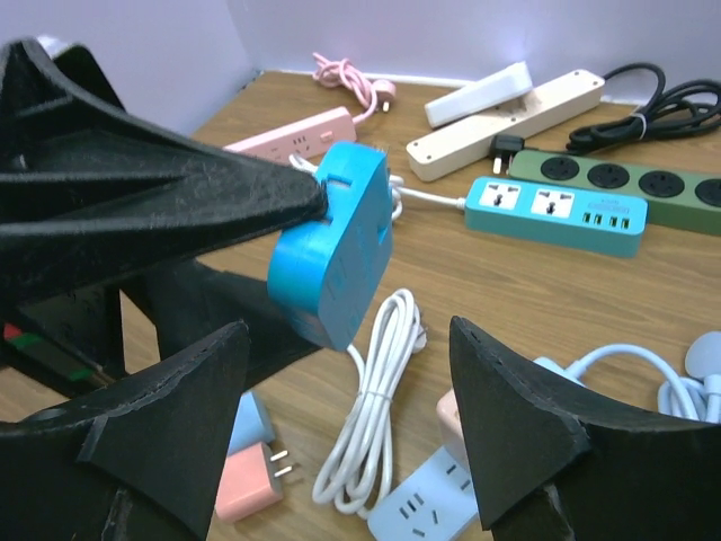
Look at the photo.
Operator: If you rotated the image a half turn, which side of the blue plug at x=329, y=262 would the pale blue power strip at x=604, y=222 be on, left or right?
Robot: left
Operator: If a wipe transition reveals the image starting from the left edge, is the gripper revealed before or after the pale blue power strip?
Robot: before
